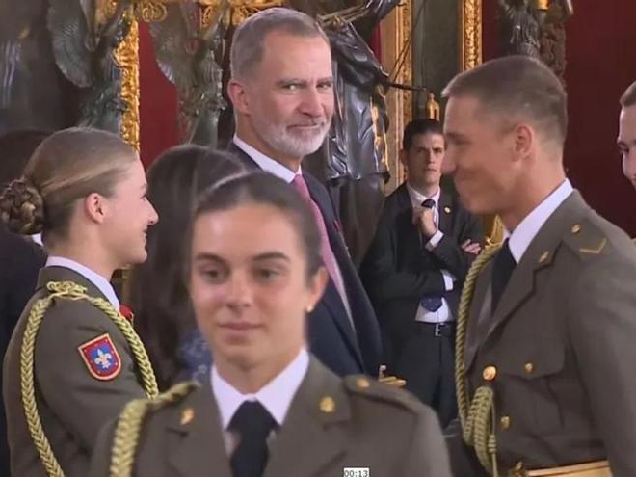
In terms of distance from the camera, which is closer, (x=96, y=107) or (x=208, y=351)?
(x=208, y=351)

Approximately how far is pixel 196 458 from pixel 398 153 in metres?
10.3

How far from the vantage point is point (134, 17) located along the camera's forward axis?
11250mm

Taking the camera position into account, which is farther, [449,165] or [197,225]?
[449,165]

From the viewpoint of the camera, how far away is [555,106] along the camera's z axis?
15.8ft

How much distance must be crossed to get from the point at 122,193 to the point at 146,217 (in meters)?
0.09

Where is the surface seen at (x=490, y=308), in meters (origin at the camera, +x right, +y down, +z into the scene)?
(0.29, 0.12, 4.90)

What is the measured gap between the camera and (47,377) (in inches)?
185

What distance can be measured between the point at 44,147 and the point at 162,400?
1.39 meters

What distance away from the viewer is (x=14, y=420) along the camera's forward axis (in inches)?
191

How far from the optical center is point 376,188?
11.9 metres

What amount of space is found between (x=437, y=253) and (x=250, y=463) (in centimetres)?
765

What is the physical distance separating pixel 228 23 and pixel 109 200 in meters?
6.67

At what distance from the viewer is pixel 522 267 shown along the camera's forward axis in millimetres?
4727

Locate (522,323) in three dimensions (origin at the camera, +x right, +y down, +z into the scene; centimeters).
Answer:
(33, 14, 465)

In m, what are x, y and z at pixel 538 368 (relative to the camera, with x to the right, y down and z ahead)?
(0.35, 0.21, 4.56)

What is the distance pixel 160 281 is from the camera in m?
4.82

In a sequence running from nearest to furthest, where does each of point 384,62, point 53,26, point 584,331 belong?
point 584,331 < point 53,26 < point 384,62

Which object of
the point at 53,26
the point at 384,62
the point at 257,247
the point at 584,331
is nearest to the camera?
the point at 257,247

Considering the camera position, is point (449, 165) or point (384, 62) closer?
point (449, 165)

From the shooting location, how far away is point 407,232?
37.2 feet

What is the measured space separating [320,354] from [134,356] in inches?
27.0

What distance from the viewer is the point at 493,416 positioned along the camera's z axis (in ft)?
15.7
